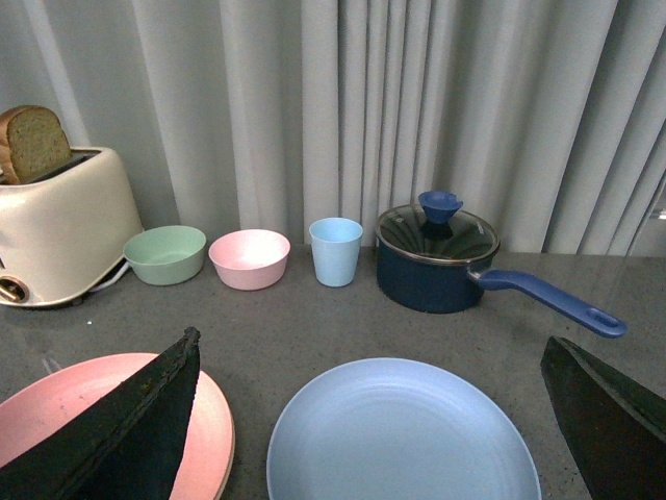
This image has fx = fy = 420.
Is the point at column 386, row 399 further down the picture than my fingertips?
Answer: Yes.
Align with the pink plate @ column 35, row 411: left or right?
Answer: The side of the gripper that the pink plate @ column 35, row 411 is on is the left.
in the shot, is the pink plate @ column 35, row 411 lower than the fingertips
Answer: Yes.
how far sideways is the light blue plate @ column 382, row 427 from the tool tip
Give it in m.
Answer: Centering the tool tip on the light blue plate @ column 382, row 427 calls for a sideways translation of 0.038m to the right.
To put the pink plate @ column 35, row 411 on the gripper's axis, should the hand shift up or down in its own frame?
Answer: For pointing at the pink plate @ column 35, row 411, the required vertical shift in gripper coordinates is down.
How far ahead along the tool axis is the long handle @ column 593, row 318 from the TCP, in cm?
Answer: The approach depth from the fingertips to the long handle @ column 593, row 318 is about 25.0cm.
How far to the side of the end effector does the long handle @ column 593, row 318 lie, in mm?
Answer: Lining my fingers up with the long handle @ column 593, row 318 takes a sideways move of 252mm to the right.
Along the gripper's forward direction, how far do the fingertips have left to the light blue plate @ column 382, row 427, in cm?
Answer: Along where the gripper points, the separation between its tips and the light blue plate @ column 382, row 427 is 18.2cm.
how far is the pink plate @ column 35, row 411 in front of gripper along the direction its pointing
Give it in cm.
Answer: For the fingertips to be even with the pink plate @ column 35, row 411, the arm must advance 17.7cm.
